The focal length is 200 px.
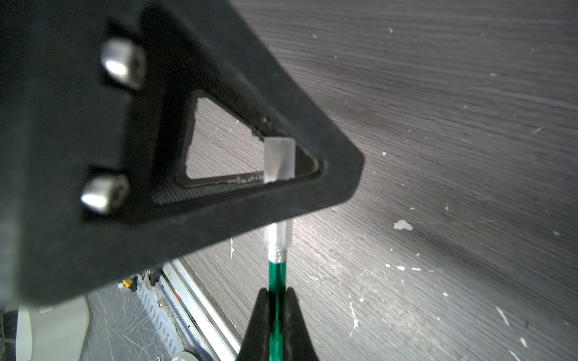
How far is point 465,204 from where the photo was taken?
12.3 cm

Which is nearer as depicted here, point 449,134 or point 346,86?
point 449,134

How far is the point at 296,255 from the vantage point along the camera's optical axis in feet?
0.623

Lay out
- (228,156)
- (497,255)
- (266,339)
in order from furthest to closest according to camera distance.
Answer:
(228,156) > (497,255) > (266,339)

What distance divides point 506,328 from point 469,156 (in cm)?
9.3

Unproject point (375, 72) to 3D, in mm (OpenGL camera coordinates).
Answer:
(73, 77, -152)

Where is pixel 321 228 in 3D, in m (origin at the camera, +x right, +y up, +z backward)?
(0.037, -0.038, -0.176)

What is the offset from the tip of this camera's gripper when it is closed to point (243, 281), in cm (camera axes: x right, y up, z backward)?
(-4.0, -5.4, -13.2)

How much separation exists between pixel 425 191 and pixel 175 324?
0.352 metres

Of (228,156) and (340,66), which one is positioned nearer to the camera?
(340,66)

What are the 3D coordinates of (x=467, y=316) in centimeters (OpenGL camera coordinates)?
(11.5, -7.7, -12.3)

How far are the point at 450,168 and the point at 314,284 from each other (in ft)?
0.431

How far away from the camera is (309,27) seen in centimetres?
18.2

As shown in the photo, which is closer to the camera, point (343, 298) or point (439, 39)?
point (439, 39)

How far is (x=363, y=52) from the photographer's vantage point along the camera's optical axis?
15.7cm

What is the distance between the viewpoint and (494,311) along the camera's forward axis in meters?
0.117

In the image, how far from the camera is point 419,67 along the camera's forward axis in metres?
0.137

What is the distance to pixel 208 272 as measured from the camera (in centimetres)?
26.2

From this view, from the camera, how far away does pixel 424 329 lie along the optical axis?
0.135 metres

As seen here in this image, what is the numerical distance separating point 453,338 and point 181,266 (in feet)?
0.996

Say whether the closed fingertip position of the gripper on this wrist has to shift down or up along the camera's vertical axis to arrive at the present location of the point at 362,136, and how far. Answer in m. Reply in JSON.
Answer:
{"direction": "up", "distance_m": 0.084}

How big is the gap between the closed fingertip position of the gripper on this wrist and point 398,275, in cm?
9.8

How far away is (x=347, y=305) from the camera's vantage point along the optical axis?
6.43 inches

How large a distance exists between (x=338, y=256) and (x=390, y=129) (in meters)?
0.101

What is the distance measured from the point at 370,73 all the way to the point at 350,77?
0.60 inches

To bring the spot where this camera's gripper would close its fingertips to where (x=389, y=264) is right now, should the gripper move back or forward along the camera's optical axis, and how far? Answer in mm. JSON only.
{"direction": "forward", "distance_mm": 52}

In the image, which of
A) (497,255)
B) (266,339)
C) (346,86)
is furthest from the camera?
(346,86)
